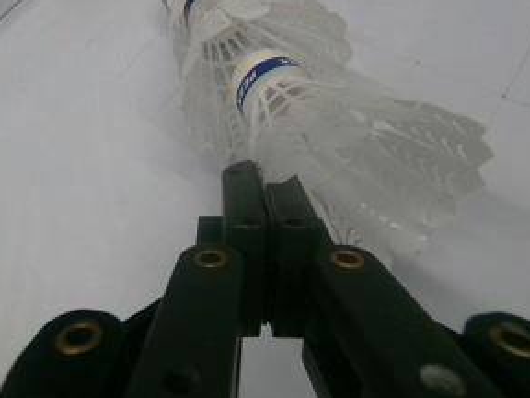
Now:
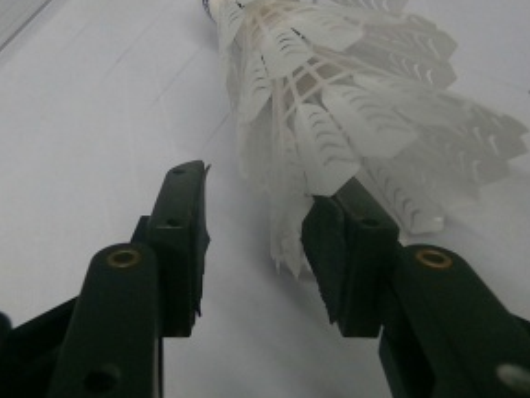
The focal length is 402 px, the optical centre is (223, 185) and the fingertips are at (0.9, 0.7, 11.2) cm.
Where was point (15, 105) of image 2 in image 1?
out of view
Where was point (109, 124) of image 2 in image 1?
[80, 94]
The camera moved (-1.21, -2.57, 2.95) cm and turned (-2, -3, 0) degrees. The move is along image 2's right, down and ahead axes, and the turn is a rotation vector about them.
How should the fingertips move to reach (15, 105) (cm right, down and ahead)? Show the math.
Match in image 1: out of view, so can't triangulate
Estimated depth ≈ 18.1 cm
Right of the camera = (x - centre x) × depth / focal length = (15 - 223) × 18.1 / 402 = -9.4 cm
Down from the camera = (y - centre y) × depth / focal length = (105 - 185) × 18.1 / 402 = -3.6 cm
From the fingertips = (right, down, depth) - fingertips = (-9.4, -3.6, 18.1) - (0.9, 0.7, 11.2) = (-10.3, -4.3, 6.9) cm
If I closed now, would that point be between the fingertips? no
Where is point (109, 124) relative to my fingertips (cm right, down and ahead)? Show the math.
Match in image 1: (80, 94)
Lens distortion: small
Corrected for the turn = (80, 94) rotated by (2, 3, 0) degrees = (102, 81)
Disparity in y = 81 - 124 = -43 px
Pixels from centre = 81 - 185 = -104 px
Depth = (focal length × move down - pixels from centre × move ahead) / disparity = (402 × (-2.57) - (-104) × 2.95) / (-43) = (-1033.14 - (-306.8)) / (-43) = -726.34 / (-43) = 16.9 cm
Right of the camera = (x - centre x) × depth / focal length = (109 - 223) × 16.9 / 402 = -4.8 cm
Down from the camera = (y - centre y) × depth / focal length = (124 - 185) × 16.9 / 402 = -2.6 cm
From the fingertips = (right, down, depth) - fingertips = (-4.8, -2.6, 16.9) - (0.9, 0.7, 11.2) = (-5.7, -3.3, 5.7) cm
If I closed now, would that point be between the fingertips? no
